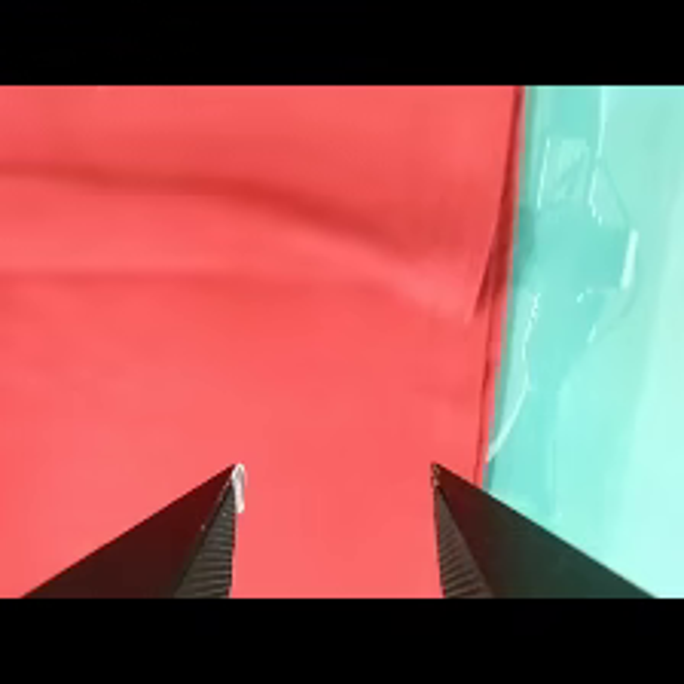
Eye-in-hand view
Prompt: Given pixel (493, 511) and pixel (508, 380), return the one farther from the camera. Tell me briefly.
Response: It would be pixel (508, 380).

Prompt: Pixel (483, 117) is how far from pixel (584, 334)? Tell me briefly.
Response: Estimated: 8.8 centimeters.

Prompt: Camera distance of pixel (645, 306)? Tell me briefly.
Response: Roughly 25.4 centimeters from the viewpoint.

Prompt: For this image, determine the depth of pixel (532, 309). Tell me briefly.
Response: I'd estimate 26.5 centimeters.

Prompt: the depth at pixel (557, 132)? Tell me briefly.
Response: I'd say 24.3 centimeters.

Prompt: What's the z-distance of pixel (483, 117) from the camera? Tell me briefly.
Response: Pixel (483, 117) sits about 24.8 centimeters away.

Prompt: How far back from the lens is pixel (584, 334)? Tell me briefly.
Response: Estimated at 26.3 centimeters.

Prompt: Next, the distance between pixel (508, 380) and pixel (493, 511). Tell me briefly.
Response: I get 14.7 centimeters.

